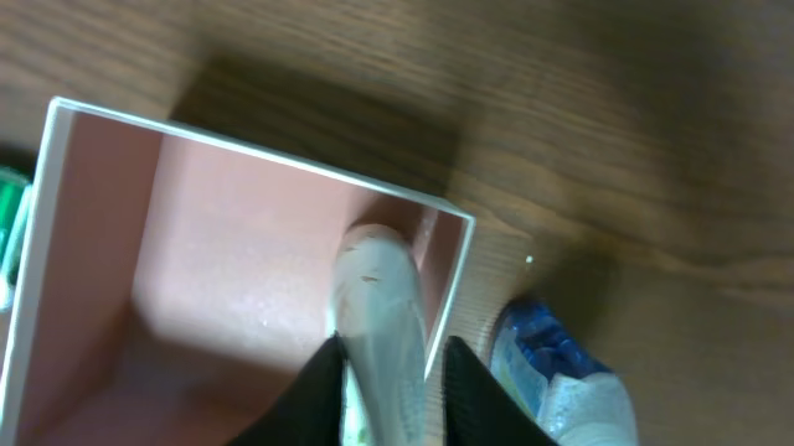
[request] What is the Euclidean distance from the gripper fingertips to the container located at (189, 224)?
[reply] 8.8 inches
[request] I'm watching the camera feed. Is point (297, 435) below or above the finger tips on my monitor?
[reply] below
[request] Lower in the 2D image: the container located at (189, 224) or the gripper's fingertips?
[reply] the gripper's fingertips
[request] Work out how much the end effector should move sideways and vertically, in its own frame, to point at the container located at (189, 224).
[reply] 5.4 inches to the left, 1.7 inches down
